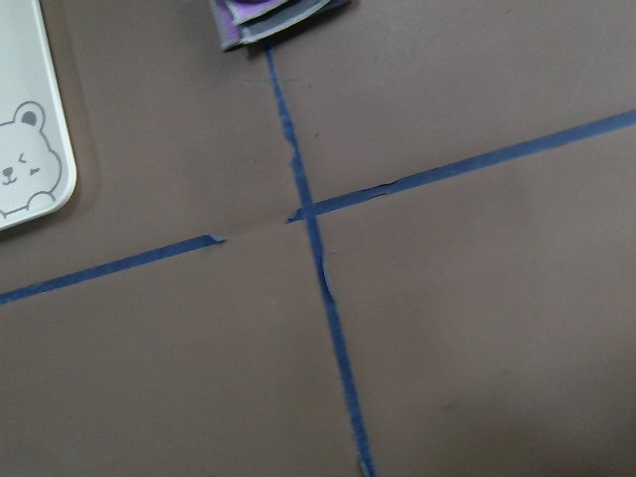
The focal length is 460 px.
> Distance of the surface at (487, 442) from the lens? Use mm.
about 337 mm
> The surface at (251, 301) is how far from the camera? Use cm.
about 37.8 cm
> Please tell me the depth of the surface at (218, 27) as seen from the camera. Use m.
about 0.390 m
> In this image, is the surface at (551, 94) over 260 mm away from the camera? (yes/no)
yes
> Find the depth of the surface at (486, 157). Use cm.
about 34.4 cm
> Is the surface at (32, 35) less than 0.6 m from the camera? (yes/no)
yes
